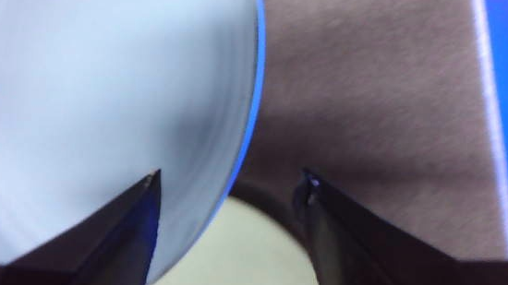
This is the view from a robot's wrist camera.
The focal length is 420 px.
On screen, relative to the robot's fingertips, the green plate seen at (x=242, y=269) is lower.
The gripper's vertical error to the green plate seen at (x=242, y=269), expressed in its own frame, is 14.0 centimetres down.
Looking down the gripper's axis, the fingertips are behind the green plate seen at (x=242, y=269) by 11.5 centimetres.
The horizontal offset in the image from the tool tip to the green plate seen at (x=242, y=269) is 0.8 centimetres to the right.
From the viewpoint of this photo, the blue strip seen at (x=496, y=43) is 21.0 centimetres away.
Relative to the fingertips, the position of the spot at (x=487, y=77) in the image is higher.
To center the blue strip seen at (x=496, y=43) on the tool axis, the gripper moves 13.3 centimetres to the right and 2.4 centimetres up.
